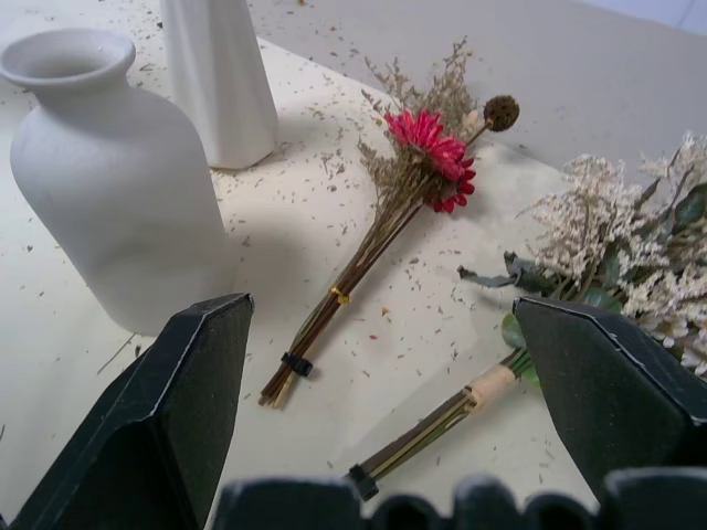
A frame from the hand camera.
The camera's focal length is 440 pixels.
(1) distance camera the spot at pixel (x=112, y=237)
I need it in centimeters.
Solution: Close to 18.7 cm.
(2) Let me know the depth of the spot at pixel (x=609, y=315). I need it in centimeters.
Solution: That's 7.9 cm.
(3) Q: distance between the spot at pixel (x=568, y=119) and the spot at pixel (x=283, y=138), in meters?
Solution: It's about 0.263 m.
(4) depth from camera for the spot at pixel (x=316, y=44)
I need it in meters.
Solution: About 0.478 m.
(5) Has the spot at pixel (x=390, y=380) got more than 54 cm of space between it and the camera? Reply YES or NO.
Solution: NO.
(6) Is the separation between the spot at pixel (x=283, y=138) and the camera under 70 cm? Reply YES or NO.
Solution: YES.
